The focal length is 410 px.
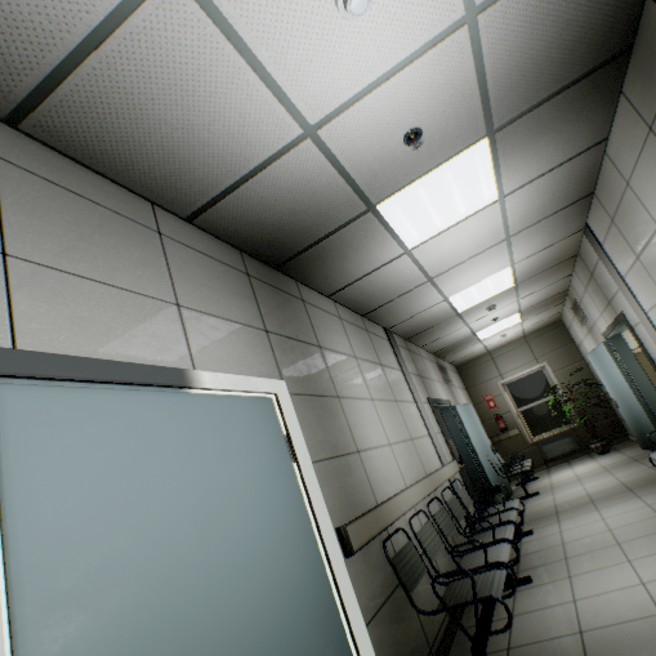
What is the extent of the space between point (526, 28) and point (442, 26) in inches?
22.0

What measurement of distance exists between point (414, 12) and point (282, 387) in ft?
7.18

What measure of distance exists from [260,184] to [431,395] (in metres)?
5.15

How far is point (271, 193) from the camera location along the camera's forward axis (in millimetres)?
2793

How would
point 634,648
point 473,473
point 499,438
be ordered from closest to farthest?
point 634,648, point 473,473, point 499,438

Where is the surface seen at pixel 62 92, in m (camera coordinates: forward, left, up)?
(1.84, 1.11, 0.99)

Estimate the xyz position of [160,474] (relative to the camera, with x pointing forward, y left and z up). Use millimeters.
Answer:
(1679, 662, -590)

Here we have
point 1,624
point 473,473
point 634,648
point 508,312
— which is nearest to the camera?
point 1,624

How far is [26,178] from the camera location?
186cm

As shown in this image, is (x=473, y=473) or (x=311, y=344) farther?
(x=473, y=473)

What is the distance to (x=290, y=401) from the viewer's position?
279cm

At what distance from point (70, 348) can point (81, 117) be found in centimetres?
108

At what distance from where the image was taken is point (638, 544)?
3503 millimetres

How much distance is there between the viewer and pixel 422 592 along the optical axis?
3.16m

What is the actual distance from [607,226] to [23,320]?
17.4ft

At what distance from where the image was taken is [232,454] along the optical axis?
2084 mm

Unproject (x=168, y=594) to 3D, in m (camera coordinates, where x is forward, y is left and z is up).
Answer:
(1.47, 0.56, -0.94)

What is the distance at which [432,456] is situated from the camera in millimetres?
5192

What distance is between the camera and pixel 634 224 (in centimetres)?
384

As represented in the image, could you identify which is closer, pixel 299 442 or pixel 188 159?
pixel 188 159

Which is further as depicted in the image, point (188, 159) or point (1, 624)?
point (188, 159)

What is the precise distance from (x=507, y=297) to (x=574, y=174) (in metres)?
3.23

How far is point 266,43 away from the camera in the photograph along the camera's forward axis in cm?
191
